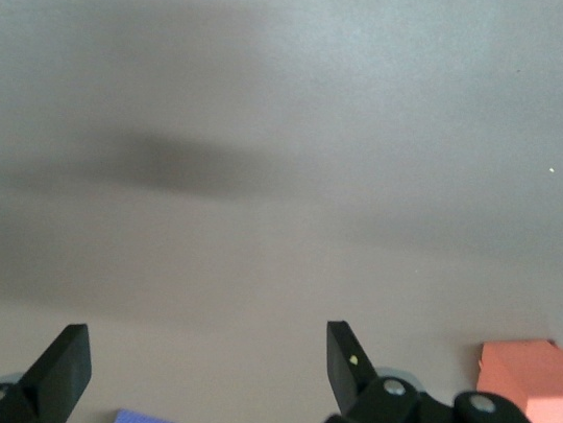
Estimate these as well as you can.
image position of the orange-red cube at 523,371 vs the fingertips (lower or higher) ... Lower
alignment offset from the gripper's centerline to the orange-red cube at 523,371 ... Right: 23.9 centimeters and down: 10.8 centimeters
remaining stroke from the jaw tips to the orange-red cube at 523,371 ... 13.8 centimeters
